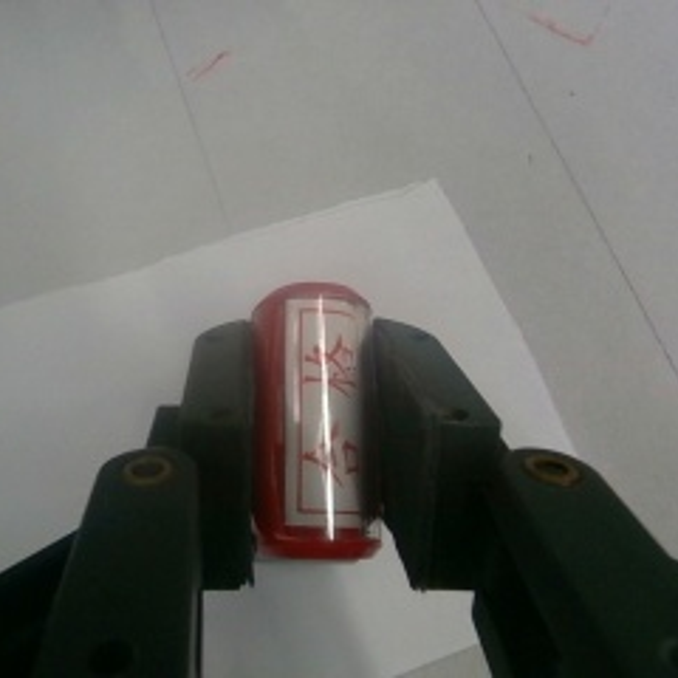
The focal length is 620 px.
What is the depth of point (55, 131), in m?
0.162
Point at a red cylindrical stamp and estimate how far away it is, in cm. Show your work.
Position in the image: (312, 515)
Edge pixels: (312, 283), (316, 557)
Size in the image = sqrt((316 - 312)**2 + (557 - 283)**2) = 274 px
Real size ~ 4.0 cm
Depth = focal length * real size / size in the image = 620 * 4.0 / 274 = 9.1 cm
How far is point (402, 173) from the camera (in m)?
0.161
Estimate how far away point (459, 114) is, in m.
0.167
